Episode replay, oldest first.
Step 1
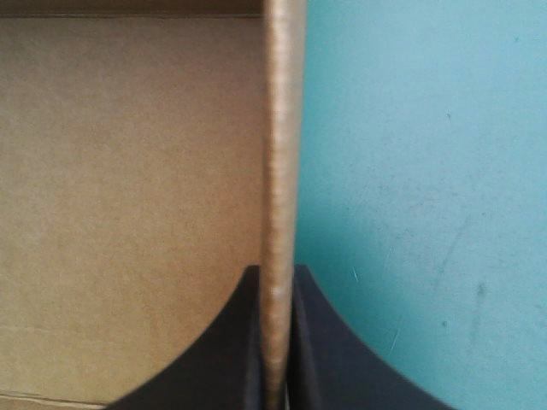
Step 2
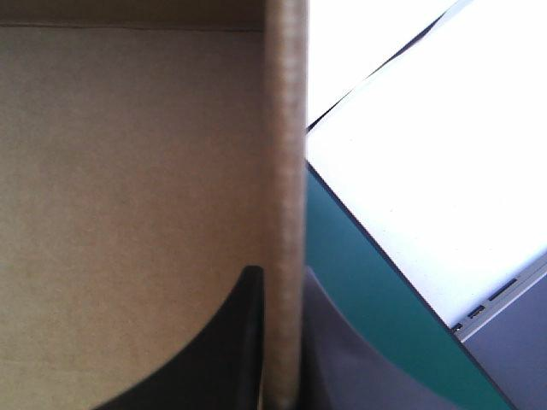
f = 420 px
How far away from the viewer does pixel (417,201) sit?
10.7 inches.
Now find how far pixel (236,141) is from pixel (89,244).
3.0 inches.
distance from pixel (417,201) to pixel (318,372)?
8.7 inches.
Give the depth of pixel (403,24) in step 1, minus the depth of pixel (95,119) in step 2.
9.0 inches.
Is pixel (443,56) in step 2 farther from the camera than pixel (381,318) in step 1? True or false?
False.
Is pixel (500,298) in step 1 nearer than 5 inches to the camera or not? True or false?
False.
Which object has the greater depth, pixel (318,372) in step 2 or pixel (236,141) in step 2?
Pixel (236,141) in step 2.
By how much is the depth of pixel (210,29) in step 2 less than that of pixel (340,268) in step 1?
7.7 inches.
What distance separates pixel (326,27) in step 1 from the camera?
16.7 inches.
